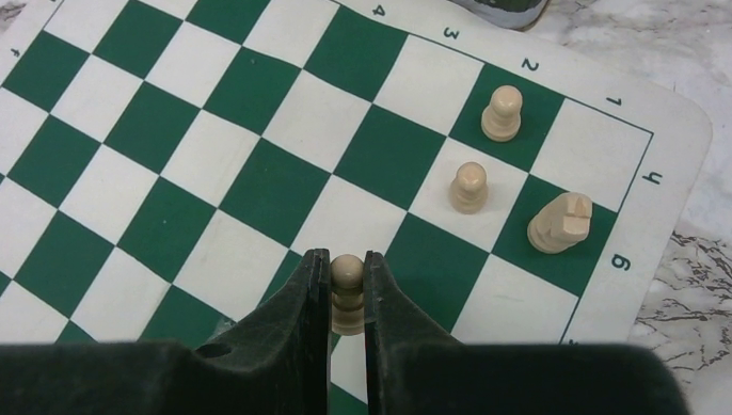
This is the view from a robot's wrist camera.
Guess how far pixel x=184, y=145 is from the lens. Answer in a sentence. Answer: The camera is 21.5cm from pixel x=184, y=145.
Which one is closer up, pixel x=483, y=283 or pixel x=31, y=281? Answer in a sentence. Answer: It looks like pixel x=483, y=283 is nearer.
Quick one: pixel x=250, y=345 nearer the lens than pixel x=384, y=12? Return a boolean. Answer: True
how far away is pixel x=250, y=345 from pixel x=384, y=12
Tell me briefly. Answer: Roughly 18.4cm.
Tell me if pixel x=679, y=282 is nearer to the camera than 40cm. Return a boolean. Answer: True
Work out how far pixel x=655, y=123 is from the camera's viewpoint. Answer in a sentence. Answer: I'd say 18.8cm.
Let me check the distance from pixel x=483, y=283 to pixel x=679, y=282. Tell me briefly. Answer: Somewhere around 7.2cm.
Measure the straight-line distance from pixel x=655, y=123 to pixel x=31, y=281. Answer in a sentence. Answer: The distance is about 28.1cm.
